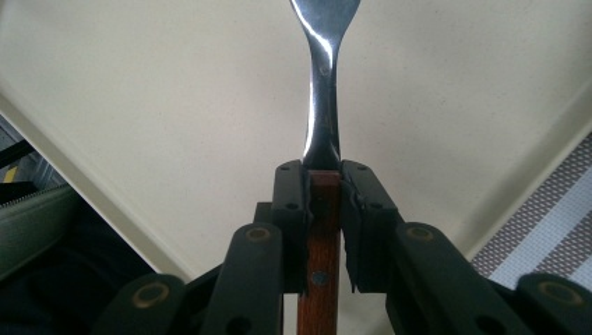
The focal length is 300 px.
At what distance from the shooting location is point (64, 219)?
1.081 feet

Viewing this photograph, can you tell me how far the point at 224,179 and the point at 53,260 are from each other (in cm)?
26.0

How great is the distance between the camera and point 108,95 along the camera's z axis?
0.711 ft

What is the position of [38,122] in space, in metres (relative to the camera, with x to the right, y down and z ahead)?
(-0.206, -0.036, 0.242)

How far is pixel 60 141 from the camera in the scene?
0.235 metres

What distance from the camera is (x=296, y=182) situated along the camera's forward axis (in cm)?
8.9

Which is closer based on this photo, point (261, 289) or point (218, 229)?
point (261, 289)

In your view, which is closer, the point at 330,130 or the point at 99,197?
the point at 330,130

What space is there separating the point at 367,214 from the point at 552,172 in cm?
11.4

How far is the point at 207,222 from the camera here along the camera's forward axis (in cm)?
19.6

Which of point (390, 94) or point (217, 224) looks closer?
point (390, 94)

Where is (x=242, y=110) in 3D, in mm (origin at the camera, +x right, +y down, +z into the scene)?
(-32, -34, 183)

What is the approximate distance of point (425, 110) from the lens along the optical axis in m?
0.150

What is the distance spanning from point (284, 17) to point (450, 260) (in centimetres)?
15.5

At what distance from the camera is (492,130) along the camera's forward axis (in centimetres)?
14.0

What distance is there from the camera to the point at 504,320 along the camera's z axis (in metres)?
0.047

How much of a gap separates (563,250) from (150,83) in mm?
247

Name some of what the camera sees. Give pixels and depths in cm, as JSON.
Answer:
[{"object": "tray", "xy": [175, 105], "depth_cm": 19.8}, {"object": "fork", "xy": [323, 200], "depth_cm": 9.3}]
